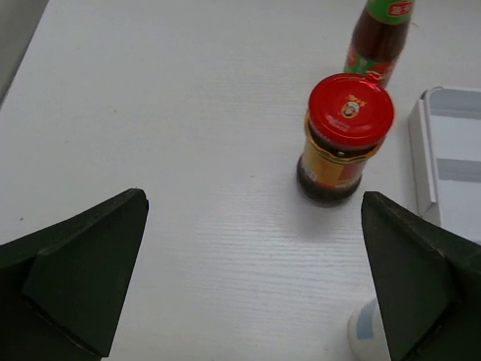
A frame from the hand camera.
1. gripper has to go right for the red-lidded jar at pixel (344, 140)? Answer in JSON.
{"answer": true}
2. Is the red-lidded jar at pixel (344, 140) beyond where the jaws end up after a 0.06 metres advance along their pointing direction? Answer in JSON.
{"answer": true}
